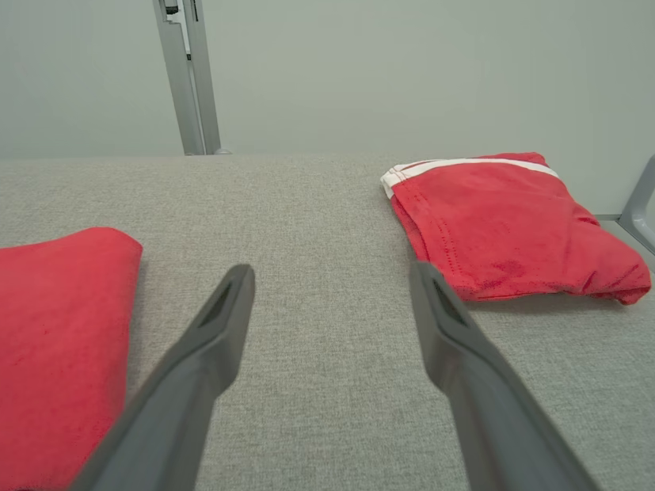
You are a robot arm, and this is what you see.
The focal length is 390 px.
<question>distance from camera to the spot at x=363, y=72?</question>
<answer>Somewhere near 28.3in.</answer>
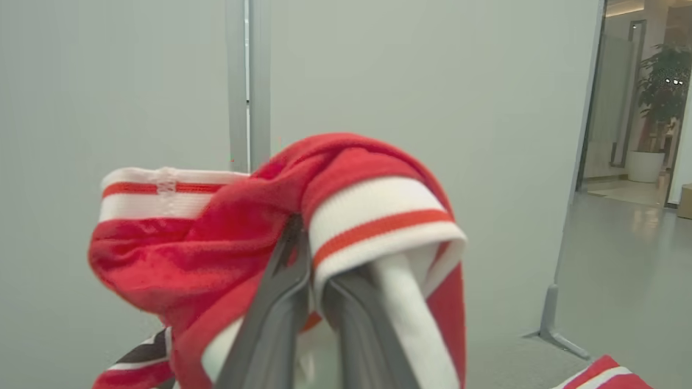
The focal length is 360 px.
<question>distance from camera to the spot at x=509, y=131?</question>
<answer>Somewhere near 33.1in.</answer>
